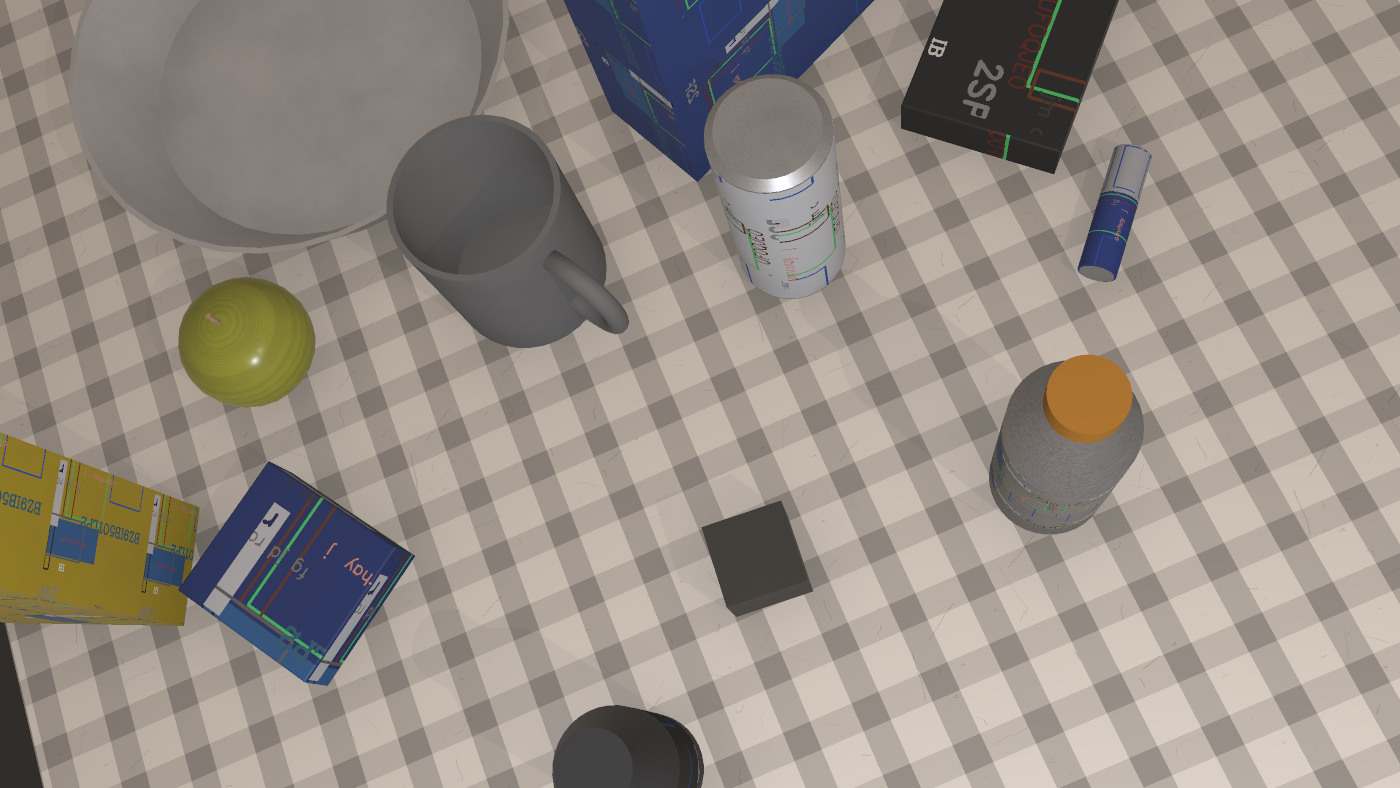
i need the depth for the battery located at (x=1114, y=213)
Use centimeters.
62.6 cm
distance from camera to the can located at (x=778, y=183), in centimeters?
53.0 cm
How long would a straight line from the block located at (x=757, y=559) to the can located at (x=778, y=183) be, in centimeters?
16.7 cm
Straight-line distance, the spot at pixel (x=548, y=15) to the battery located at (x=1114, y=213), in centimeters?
31.8 cm
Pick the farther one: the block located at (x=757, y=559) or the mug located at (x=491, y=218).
The mug
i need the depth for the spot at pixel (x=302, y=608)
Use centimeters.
62.1 cm
